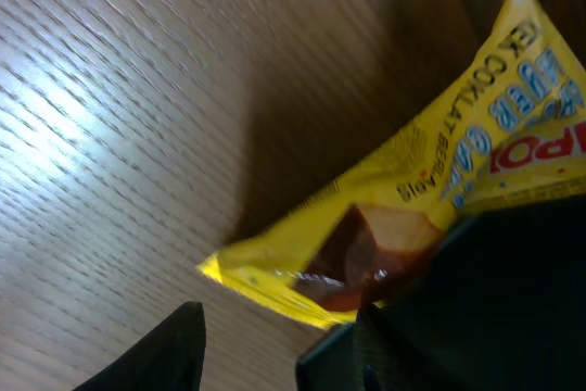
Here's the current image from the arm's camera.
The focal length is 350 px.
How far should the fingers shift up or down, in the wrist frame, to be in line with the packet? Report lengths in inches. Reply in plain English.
Go 1.8 inches up.
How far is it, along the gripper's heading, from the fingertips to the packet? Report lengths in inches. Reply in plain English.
0.4 inches ahead.
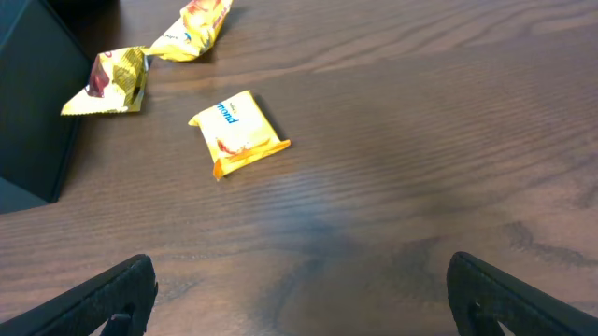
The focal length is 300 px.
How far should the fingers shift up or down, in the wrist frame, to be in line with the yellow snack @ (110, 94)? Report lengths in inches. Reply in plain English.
Go 0.8 inches up.
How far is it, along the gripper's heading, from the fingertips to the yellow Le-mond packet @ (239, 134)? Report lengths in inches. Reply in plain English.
5.8 inches ahead.
